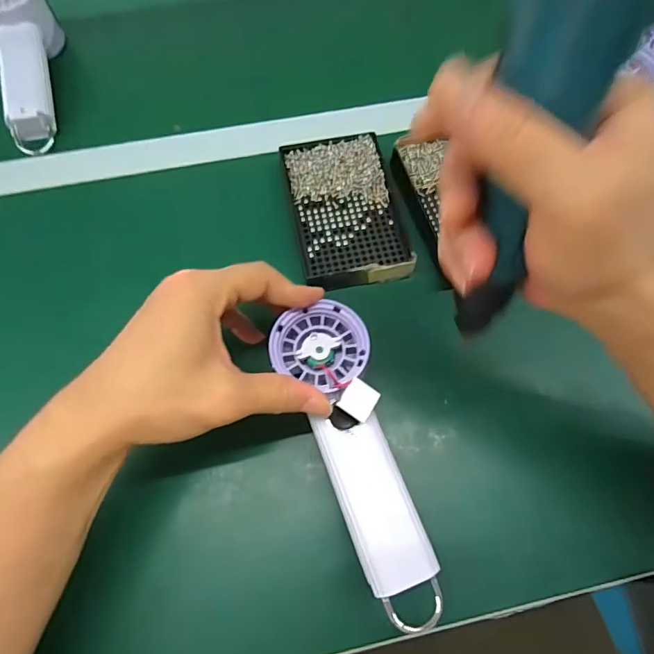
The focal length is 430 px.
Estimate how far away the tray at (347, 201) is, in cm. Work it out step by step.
Opposite edges: (334, 137), (365, 284)
Real size ≈ 12.8 cm
Apparent size = sqrt((365 - 334)^2 + (284 - 137)^2) = 150 px
Distance = focal length * real size / apparent size = 430 * 12.8 / 150 = 36.7 cm
